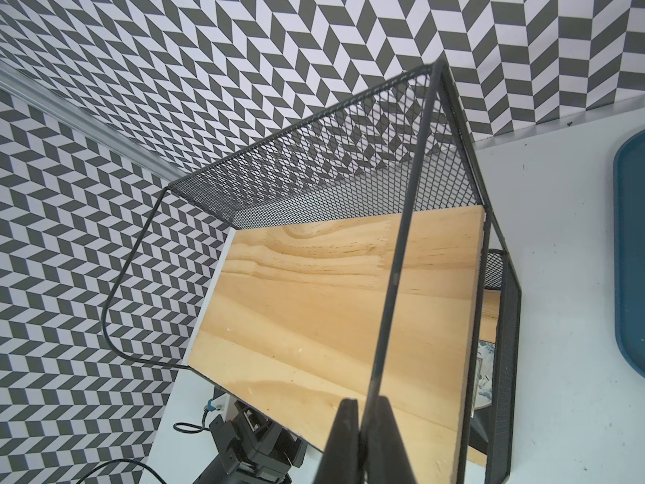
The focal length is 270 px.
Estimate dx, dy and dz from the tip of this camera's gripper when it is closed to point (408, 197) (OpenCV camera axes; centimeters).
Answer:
(2.0, -6.8, 0.3)

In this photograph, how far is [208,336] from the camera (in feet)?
0.932

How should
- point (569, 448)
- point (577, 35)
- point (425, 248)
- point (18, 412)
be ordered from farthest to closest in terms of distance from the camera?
point (18, 412)
point (577, 35)
point (569, 448)
point (425, 248)

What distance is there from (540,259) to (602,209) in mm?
74

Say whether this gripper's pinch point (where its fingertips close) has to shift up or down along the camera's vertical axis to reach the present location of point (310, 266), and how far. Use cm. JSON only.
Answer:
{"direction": "up", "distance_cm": 3.4}

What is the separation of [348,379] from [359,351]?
0.67 inches

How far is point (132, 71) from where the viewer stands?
0.465 metres

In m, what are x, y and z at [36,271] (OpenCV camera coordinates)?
(-0.544, 0.053, 0.551)

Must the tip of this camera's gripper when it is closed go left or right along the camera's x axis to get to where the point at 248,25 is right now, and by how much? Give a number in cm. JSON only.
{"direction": "left", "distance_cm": 10.0}

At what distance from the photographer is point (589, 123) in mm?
301

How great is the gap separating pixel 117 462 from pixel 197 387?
0.957 ft

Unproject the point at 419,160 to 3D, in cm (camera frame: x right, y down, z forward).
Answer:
(3.5, -2.7, 9.7)

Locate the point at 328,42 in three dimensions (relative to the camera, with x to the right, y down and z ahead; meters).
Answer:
(0.009, -0.223, 0.331)

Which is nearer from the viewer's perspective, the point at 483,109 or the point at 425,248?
the point at 425,248

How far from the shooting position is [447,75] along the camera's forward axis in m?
0.108

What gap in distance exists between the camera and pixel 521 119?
34.2 centimetres

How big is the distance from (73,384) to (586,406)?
835 millimetres

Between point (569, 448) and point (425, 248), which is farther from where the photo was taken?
point (569, 448)

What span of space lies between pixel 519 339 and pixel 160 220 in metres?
0.764

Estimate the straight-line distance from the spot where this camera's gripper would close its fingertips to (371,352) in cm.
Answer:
7.2

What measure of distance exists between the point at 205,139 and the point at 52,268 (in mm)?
382

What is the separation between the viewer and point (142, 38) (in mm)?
403

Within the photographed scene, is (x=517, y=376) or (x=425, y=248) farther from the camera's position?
(x=517, y=376)

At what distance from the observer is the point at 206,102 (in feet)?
1.565

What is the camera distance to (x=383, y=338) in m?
0.086

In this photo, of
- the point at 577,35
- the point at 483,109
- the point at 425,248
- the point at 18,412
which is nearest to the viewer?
the point at 425,248

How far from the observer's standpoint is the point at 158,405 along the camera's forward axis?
2.278ft
